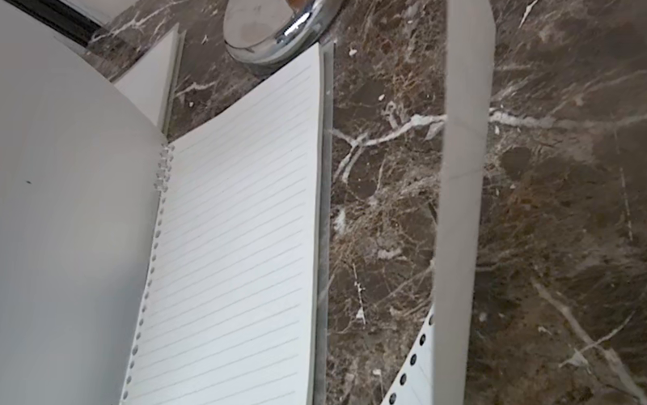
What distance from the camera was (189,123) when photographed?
0.52m

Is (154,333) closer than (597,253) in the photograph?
No

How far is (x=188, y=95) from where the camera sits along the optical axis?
21.47 inches

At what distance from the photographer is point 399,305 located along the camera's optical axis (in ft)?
0.88

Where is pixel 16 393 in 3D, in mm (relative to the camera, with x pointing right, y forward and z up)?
(-168, 352, -100)

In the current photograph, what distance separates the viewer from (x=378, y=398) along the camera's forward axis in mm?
256

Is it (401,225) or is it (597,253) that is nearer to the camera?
(597,253)

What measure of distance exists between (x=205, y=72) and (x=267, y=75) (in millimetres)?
107

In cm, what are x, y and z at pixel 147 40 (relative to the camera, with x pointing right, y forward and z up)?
(-19.8, 69.0, 17.8)

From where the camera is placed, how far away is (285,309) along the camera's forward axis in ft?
1.07

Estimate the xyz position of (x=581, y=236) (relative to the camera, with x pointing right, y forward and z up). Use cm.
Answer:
(10.7, 20.8, -1.3)

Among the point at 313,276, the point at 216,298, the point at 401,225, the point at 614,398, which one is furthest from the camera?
the point at 216,298

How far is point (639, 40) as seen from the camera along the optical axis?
0.22 m

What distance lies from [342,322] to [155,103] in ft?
1.22

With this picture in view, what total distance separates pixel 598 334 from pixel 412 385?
86 millimetres

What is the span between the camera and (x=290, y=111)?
0.40 m

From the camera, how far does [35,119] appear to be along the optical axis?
39.2 centimetres

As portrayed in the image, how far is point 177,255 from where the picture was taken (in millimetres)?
436

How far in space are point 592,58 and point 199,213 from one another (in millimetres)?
303

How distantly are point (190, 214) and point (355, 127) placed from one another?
16.5 centimetres

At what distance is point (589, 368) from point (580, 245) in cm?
4.6

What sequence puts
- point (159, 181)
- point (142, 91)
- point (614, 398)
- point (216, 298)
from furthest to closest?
point (142, 91), point (159, 181), point (216, 298), point (614, 398)
